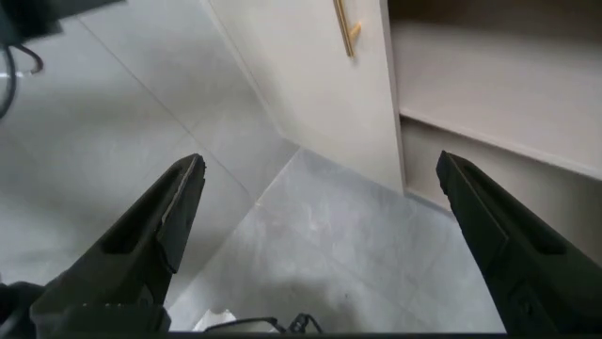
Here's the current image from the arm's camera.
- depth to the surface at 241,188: 0.981 metres
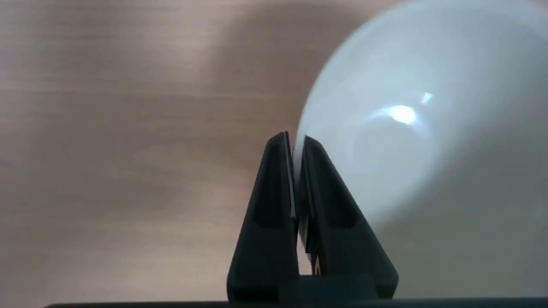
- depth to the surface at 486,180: 0.160 metres
